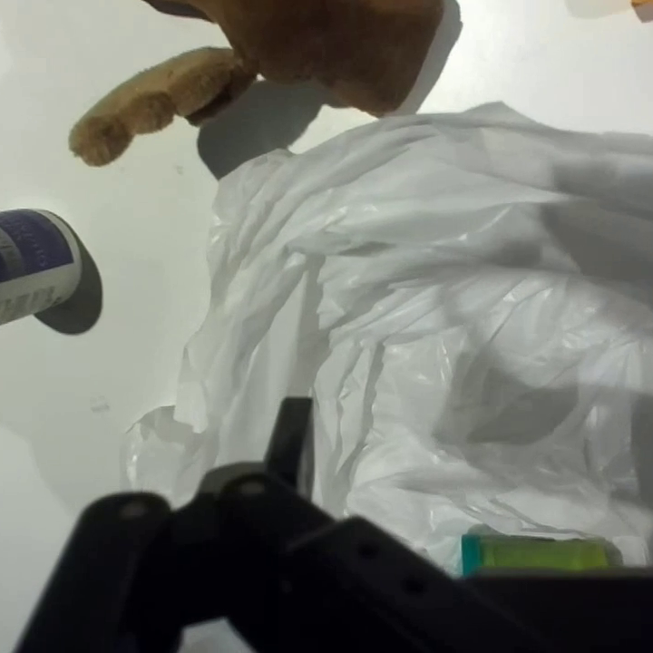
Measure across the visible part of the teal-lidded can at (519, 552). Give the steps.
Real size ≈ 6.2 cm
Endpoints: (462, 554), (615, 550)
Apparent size = √((615 - 462)² + (554 - 550)²) = 153 px
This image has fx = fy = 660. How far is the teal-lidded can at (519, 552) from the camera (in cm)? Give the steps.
Depth = focal length × real size / apparent size = 660 × 6.2 / 153 = 26.7 cm
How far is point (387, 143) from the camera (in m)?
0.21
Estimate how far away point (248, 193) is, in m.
0.24
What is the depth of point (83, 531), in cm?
10.2
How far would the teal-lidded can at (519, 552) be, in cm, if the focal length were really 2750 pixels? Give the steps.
Depth = focal length × real size / apparent size = 2750 × 6.2 / 153 = 111.4 cm
